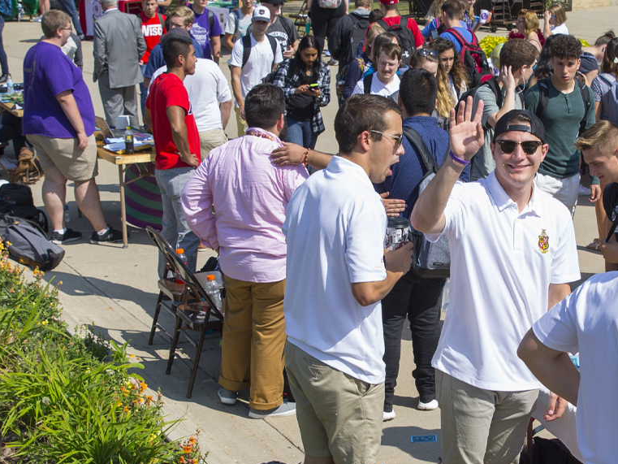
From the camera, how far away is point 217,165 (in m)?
6.02

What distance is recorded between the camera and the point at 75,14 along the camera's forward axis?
57.3 feet

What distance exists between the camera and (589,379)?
9.53ft

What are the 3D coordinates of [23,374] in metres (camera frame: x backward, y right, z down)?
(-5.30, -1.31, 0.66)

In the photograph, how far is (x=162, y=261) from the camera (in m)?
7.81

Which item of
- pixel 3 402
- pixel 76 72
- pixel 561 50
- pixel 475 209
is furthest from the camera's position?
pixel 76 72

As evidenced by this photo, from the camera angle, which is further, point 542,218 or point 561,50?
point 561,50

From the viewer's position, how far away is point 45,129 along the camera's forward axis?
8.85 metres

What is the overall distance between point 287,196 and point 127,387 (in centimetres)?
131

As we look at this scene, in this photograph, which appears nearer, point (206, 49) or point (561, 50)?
point (561, 50)

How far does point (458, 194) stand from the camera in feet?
13.1

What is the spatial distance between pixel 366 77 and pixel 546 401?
587 centimetres

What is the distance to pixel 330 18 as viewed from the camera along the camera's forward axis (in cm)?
1749

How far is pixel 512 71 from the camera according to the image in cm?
824

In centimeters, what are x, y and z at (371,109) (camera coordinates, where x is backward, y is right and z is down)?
(-422, 24, -47)

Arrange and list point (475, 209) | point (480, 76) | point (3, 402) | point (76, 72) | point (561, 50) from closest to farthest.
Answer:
point (475, 209)
point (3, 402)
point (561, 50)
point (76, 72)
point (480, 76)

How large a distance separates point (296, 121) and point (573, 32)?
1374 cm

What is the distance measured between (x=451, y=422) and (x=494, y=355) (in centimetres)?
29

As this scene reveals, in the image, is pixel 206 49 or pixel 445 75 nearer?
pixel 445 75

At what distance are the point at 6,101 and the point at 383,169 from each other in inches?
296

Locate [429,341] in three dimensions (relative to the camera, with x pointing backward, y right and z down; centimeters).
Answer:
(-593, 66, 59)

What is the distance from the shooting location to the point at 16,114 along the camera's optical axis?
34.3 feet

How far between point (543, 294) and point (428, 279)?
1.76 metres
